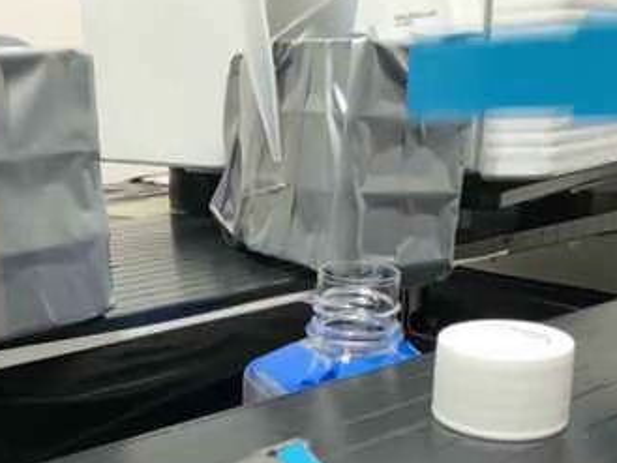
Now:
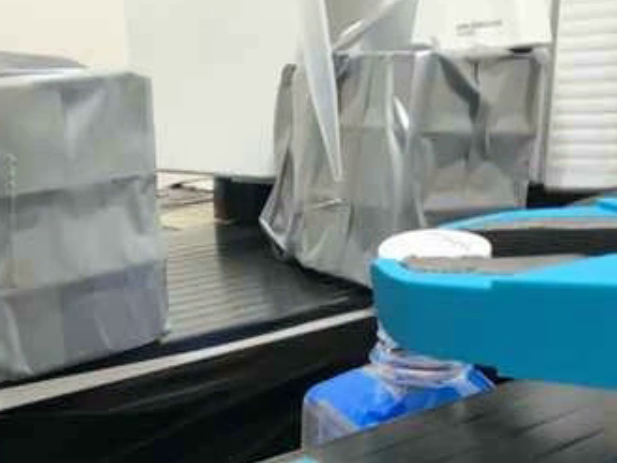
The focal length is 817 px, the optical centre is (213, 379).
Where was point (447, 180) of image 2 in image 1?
[384, 165]
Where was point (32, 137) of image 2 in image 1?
out of view
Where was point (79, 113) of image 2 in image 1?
[21, 87]
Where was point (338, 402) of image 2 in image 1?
[276, 373]
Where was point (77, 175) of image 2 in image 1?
[20, 148]
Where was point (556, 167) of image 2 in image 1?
[490, 156]
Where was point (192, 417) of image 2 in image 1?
[146, 403]
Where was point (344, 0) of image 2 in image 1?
out of view
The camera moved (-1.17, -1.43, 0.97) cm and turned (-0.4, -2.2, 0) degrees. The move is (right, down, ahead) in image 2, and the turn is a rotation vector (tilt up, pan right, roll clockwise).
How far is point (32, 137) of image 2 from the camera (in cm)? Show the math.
In image 1: out of view, so can't triangulate
Estimated depth ~ 30.7 cm
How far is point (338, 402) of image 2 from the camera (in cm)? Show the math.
In image 1: (276, 373)
Lens distortion: small
Corrected for the turn = (276, 373) rotated by (0.4, 2.2, 0) degrees = (308, 367)
Disparity in y = 367 - 402 = -35 px
Pixels from centre = 367 - 379 = -12 px
Depth = (focal length * move down - pixels from centre * move ahead) / disparity = (817 * (-1.43) - (-12) * 0.97) / (-35) = (-1168.31 - (-11.64)) / (-35) = -1156.67 / (-35) = 33.0 cm
